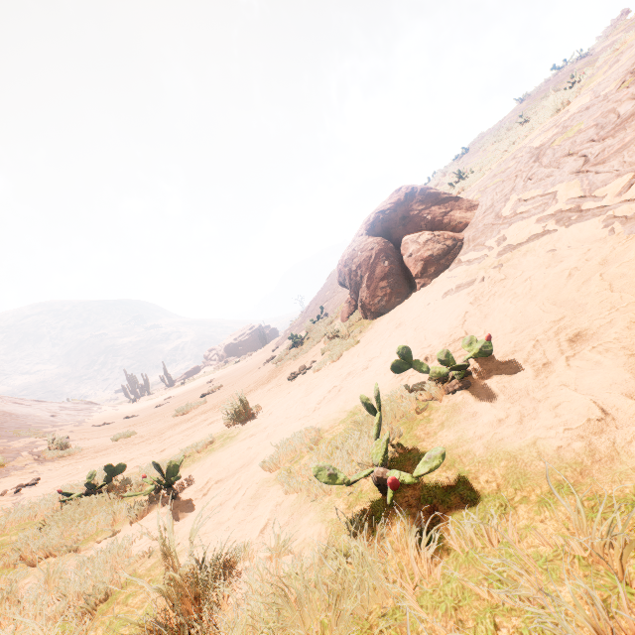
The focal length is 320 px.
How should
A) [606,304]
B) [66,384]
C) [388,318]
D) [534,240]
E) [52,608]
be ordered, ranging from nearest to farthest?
[52,608], [606,304], [534,240], [388,318], [66,384]

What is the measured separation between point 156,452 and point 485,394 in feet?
17.1

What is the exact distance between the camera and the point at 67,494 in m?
3.73

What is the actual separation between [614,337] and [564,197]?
382cm

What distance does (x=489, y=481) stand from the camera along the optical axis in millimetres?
1531

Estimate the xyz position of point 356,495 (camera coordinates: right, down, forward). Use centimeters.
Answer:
(23, 106, 188)

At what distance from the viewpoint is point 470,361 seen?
2.89 meters

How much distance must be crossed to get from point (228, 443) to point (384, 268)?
15.6 ft

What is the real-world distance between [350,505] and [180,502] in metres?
1.83

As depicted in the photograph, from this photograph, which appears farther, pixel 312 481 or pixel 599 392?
pixel 312 481

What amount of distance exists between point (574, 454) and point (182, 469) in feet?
12.9

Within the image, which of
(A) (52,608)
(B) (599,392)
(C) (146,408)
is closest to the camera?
(B) (599,392)

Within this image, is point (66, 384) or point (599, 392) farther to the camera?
point (66, 384)

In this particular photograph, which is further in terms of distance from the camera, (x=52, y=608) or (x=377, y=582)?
(x=52, y=608)

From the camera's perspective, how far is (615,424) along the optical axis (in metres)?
1.50

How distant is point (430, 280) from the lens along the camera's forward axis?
6445mm

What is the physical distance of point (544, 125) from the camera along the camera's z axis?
7.62m

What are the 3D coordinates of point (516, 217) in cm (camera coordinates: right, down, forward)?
(351, -176, 560)

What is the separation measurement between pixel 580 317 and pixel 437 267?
3.99 metres

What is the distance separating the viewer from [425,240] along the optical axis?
6.80 meters

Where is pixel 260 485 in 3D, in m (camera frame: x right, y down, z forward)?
(-0.46, 1.36, 2.58)

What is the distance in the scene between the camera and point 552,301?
3109mm

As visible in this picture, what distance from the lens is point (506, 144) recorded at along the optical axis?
1029cm
